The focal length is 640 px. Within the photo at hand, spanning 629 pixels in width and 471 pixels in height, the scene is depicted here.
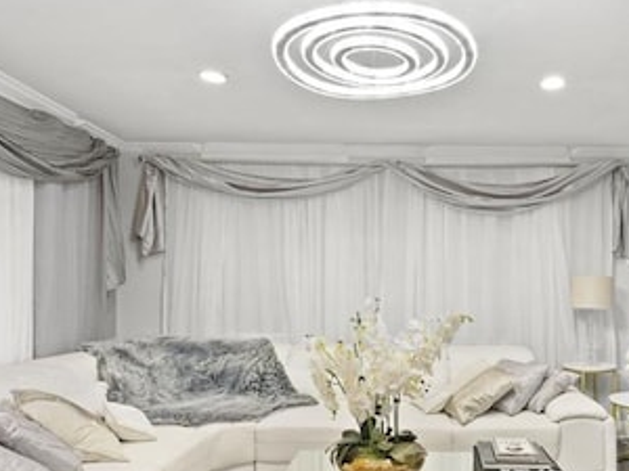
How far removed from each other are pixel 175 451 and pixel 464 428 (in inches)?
63.9

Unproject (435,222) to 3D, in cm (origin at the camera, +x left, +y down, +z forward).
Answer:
(-101, -10, 519)

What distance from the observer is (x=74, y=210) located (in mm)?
4926

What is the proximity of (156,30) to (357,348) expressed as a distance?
1801 millimetres

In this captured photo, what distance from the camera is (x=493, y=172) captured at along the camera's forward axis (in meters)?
5.21

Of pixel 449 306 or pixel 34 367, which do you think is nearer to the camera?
pixel 34 367

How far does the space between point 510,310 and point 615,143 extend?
5.22 feet

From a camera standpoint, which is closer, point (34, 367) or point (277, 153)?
point (34, 367)

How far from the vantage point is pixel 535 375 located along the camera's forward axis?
3.95m

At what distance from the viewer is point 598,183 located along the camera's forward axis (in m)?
5.03

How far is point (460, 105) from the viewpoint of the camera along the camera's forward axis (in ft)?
13.5

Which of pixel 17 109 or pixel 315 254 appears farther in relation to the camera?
pixel 315 254

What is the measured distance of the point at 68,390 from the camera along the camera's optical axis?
361 centimetres

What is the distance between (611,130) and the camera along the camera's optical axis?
4.54m

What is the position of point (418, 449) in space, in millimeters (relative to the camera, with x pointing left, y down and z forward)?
(-415, 850, 2455)

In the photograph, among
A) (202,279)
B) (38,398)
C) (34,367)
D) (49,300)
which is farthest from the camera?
(202,279)

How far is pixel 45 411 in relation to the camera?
10.2 feet

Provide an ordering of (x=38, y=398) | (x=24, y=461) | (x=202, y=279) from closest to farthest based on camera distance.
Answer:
(x=24, y=461), (x=38, y=398), (x=202, y=279)

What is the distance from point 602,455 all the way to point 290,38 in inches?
112

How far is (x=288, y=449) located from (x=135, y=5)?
2.46 m

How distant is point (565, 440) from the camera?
3507 mm

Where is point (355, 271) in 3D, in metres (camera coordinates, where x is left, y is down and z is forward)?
(-0.36, 0.30, 5.22)

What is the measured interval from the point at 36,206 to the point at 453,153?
3.00m
